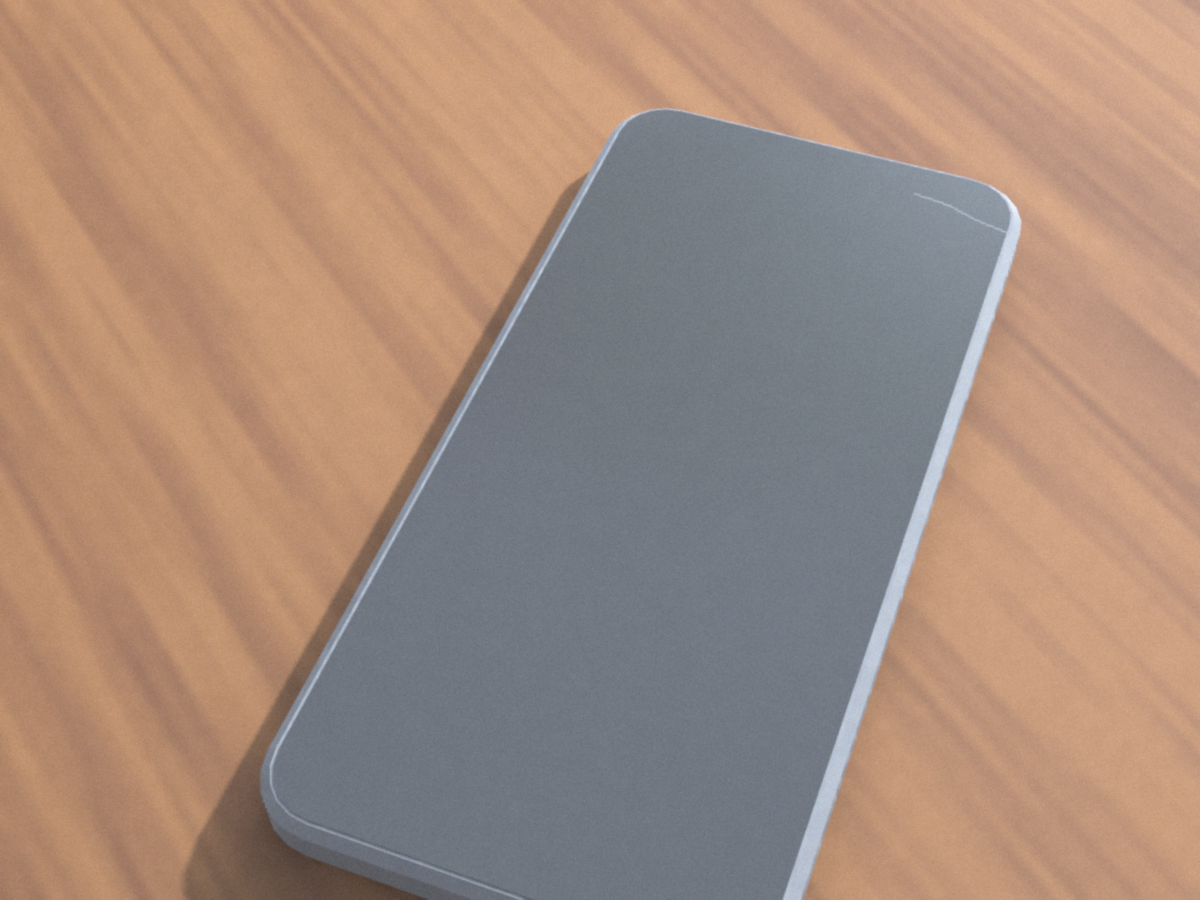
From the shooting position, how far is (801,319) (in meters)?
0.289

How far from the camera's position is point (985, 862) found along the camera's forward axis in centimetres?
23.8

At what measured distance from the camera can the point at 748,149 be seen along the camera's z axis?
12.38 inches

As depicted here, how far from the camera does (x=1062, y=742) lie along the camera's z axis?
0.819 ft

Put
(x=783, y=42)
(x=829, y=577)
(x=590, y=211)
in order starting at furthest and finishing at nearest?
(x=783, y=42) > (x=590, y=211) > (x=829, y=577)

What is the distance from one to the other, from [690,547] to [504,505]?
0.028 meters

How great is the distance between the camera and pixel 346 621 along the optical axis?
0.834ft

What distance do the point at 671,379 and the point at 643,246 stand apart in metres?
0.030

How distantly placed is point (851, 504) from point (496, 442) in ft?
0.179

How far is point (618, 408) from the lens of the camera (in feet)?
0.912

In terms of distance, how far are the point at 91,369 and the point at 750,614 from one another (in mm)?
119

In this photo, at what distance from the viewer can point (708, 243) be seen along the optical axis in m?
0.300

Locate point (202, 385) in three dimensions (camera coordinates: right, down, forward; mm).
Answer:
(-65, -11, 293)

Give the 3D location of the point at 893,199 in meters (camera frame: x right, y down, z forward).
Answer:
(0.050, -0.043, 0.306)

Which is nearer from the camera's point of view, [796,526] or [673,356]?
[796,526]

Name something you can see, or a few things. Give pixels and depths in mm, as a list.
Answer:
- phone [657,534]: 263 mm

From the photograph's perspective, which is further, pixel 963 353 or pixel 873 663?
pixel 963 353

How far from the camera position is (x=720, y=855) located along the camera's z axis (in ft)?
0.757
